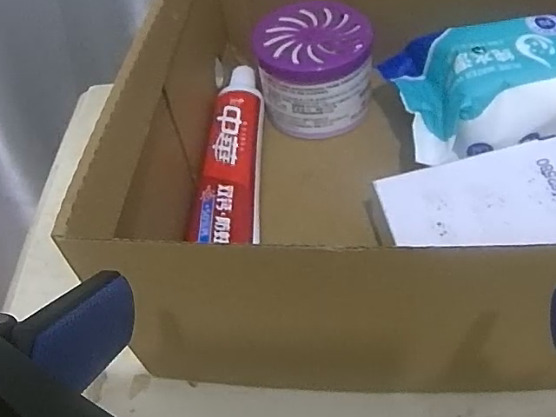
Question: Planning a pinch grasp: is the purple-lidded air freshener jar narrower than the 10cm finger gap? Return a boolean.
Answer: True

Question: How far is the red toothpaste tube from where the picture was taken?
Answer: 30.2cm

Question: Tell me the distance from the viewpoint to the purple-lidded air freshener jar.
Answer: 33.0cm

Question: Work out how far the small white box is from the camera's viewpoint.
Answer: 26.3cm

